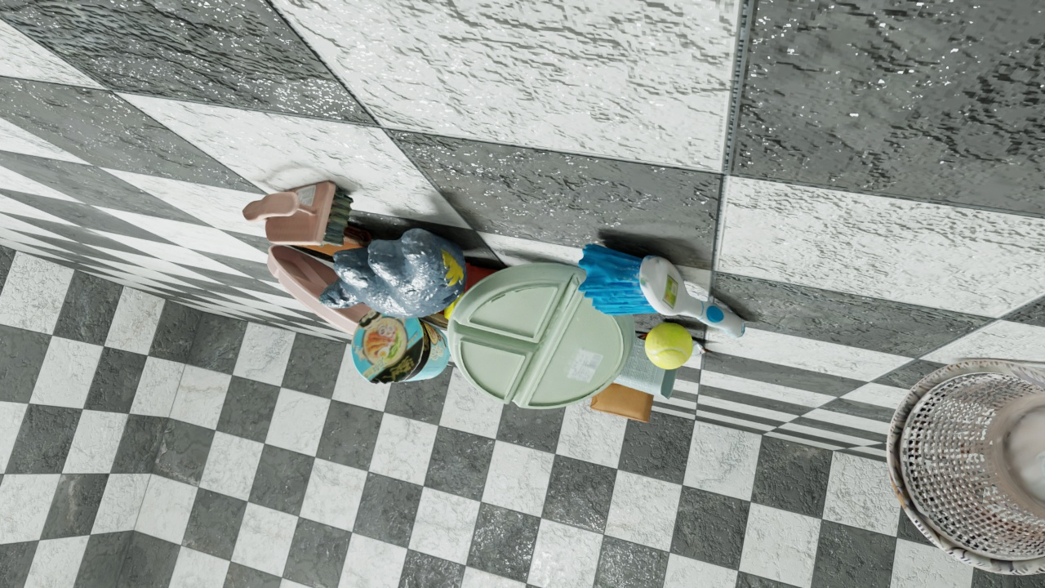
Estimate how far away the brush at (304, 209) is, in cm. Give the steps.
Edges: (242, 211), (350, 211)
Real size across the line of sight ≈ 11.4 cm
Size in the image = 350 − 242 = 108 px
Focal length ≈ 750 px
Distance = focal length × real size ÷ size in the image = 750 × 11.4 ÷ 108 = 79.2 cm
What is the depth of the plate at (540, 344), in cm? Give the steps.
Edges: (447, 335), (635, 335)
Real size across the line of sight ≈ 22.7 cm
Size in the image = 635 − 447 = 188 px
Distance = focal length × real size ÷ size in the image = 750 × 22.7 ÷ 188 = 90.6 cm
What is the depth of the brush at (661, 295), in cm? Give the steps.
Edges: (579, 287), (743, 320)
Real size across the line of sight ≈ 18.0 cm
Size in the image = √((743 − 579)² + (320 − 287)²) = 167 px
Distance = focal length × real size ÷ size in the image = 750 × 18.0 ÷ 167 = 80.8 cm
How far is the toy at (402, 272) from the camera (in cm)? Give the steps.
Edges: (323, 290), (464, 289)
Real size across the line of sight ≈ 16.4 cm
Size in the image = √((464 − 323)² + (290 − 289)²) = 141 px
Distance = focal length × real size ÷ size in the image = 750 × 16.4 ÷ 141 = 87.2 cm
